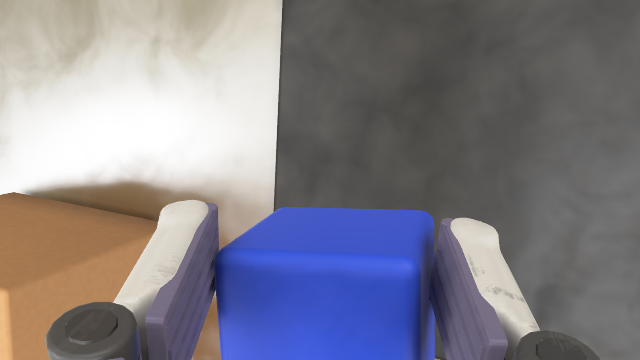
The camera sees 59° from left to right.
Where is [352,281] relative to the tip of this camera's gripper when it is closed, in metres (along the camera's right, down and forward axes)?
(0.006, -0.001, -0.009)

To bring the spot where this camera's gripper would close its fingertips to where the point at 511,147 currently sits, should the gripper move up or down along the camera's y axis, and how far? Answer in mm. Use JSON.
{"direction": "up", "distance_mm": 45}

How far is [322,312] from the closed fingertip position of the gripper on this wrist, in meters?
0.009

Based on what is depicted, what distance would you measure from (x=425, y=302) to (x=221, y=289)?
0.049 m

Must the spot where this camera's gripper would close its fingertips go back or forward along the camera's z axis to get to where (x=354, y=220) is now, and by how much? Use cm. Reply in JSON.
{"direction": "forward", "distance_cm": 2.2}

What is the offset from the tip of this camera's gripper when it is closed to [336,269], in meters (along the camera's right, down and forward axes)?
(0.002, -0.004, -0.009)

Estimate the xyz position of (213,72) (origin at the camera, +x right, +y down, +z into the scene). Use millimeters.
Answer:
(-92, -93, 483)

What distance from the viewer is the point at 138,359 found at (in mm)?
101

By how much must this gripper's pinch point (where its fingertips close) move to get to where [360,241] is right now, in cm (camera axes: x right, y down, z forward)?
(0.8, -0.9, 0.1)

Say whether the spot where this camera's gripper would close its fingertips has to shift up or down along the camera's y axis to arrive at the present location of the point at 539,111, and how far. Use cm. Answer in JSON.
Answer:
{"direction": "up", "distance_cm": 6.7}

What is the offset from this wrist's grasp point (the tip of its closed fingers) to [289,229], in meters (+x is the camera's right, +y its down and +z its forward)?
(-0.010, -0.010, 0.015)

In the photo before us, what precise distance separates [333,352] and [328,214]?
0.150 feet

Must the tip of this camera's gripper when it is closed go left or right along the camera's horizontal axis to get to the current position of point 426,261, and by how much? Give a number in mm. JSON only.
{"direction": "right", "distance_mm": 25}

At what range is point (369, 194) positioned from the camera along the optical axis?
0.411 meters

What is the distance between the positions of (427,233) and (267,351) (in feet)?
0.166

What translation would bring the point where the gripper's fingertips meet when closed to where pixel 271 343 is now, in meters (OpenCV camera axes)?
(-0.013, 0.015, -0.001)

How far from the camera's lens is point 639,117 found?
33.3cm

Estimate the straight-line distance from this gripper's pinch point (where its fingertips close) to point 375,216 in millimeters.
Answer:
32

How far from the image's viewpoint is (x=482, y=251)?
125mm

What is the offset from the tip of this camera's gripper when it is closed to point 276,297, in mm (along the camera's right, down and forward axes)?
(-12, 4, -4)
